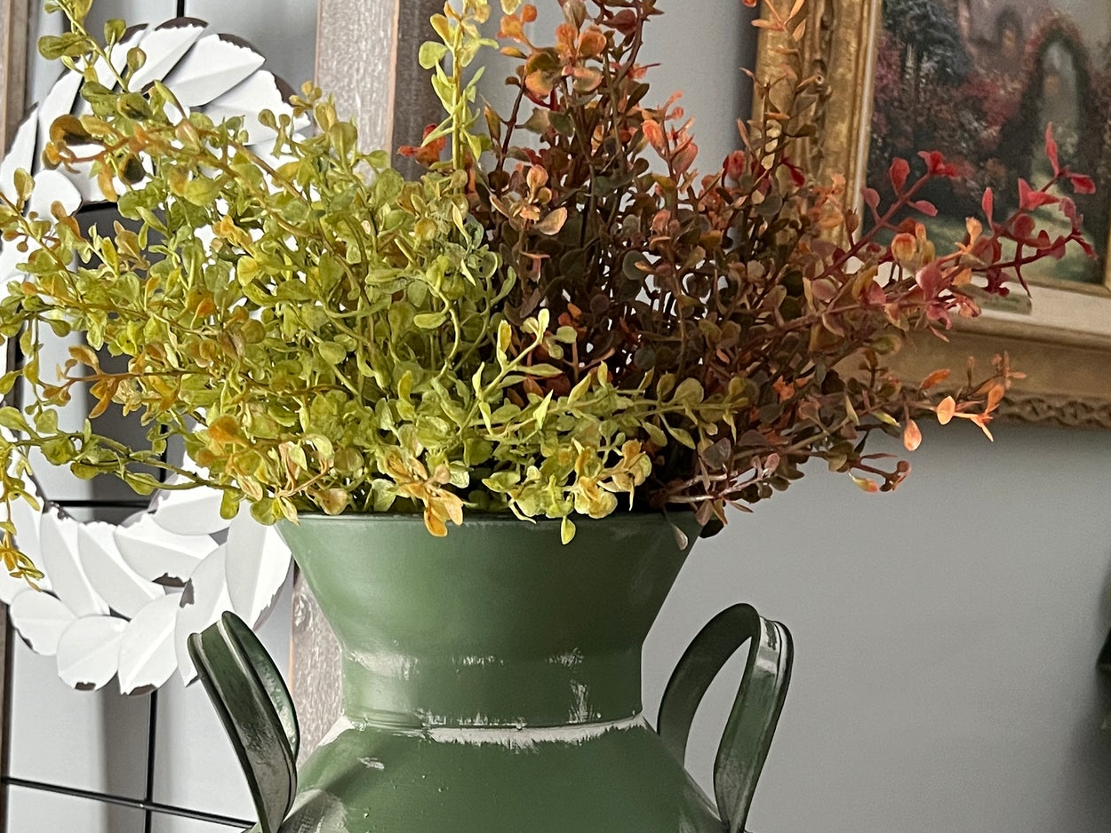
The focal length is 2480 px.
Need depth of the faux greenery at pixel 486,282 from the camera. Somewhere near 67.0 cm.
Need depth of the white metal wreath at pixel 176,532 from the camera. Somewhere near 94.3 cm.
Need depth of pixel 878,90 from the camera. Somewhere near 95.6 cm.
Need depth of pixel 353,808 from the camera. Somewhere near 73.0 cm.
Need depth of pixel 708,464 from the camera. Somewhere near 69.1 cm.
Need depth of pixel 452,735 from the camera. Somewhere near 72.9 cm.
